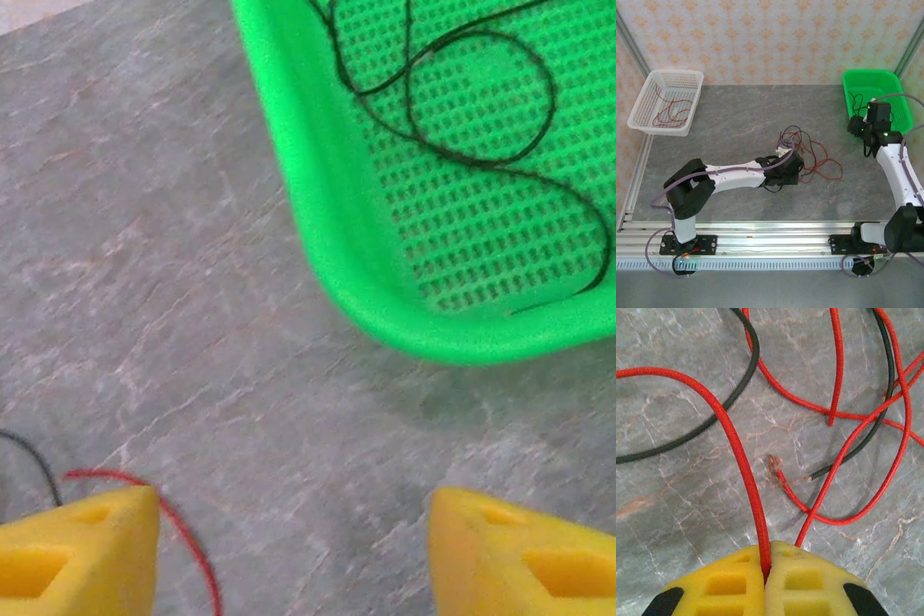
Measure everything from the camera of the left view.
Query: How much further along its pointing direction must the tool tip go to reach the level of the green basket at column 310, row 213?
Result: 5.9 in.
